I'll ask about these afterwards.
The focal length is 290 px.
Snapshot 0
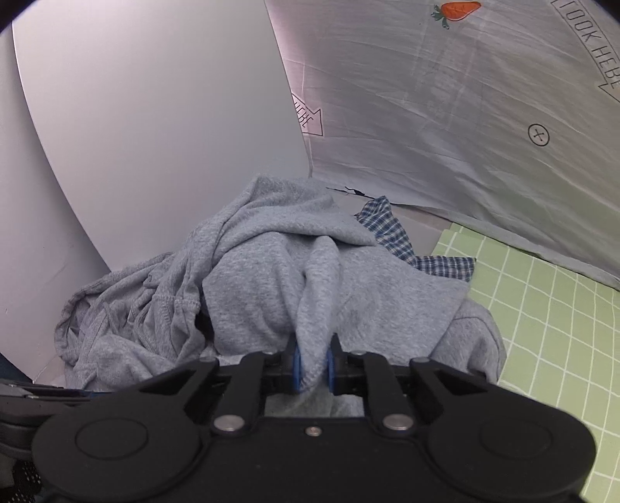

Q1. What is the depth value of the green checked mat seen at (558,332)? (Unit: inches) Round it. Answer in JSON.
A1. {"value_in": 9}

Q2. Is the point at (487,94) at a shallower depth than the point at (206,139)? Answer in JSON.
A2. {"value": true}

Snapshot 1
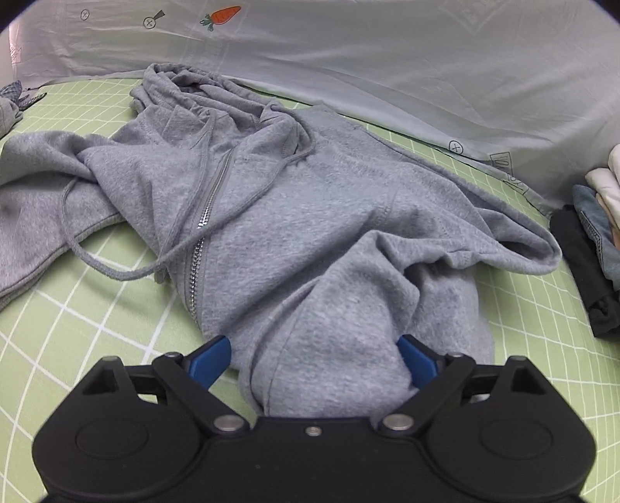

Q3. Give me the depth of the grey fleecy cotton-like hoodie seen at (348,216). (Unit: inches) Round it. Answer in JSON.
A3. {"value_in": 6}

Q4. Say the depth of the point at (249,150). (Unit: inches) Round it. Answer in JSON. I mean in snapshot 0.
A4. {"value_in": 16}

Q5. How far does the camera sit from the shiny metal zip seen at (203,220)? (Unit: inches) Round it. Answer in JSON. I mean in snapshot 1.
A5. {"value_in": 6}

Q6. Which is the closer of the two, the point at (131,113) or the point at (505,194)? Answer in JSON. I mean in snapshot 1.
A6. {"value": "point at (131,113)"}

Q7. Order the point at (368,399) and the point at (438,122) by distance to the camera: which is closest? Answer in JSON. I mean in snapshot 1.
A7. {"value": "point at (368,399)"}

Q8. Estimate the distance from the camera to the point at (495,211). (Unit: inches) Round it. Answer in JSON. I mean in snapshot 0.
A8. {"value_in": 13}

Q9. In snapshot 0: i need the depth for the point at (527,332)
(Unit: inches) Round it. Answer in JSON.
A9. {"value_in": 9}

